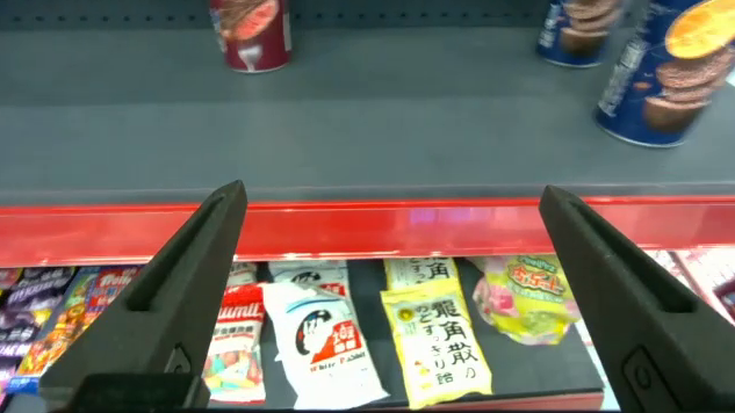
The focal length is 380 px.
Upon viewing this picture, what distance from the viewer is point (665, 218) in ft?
0.746

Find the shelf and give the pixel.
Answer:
(368, 136)

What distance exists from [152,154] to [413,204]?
0.546ft

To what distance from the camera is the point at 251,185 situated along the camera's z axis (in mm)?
219

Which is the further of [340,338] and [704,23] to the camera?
[340,338]

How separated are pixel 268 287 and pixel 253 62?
11.52 inches

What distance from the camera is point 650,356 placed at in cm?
7.8

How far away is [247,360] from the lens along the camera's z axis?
0.481 m

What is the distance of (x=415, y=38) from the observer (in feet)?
1.263

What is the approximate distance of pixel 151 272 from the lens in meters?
0.086

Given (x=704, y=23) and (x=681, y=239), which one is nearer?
(x=704, y=23)

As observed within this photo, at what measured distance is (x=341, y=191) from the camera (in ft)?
0.709

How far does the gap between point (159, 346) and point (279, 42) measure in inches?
11.48

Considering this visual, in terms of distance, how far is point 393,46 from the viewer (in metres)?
0.369

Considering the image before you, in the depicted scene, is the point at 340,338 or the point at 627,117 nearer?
the point at 627,117

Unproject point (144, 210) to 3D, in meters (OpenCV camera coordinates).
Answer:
(-0.123, 0.002, 0.212)

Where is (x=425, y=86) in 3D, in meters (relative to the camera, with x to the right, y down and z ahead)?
(0.047, -0.096, 0.310)

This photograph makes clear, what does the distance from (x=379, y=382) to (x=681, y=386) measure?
0.441 m
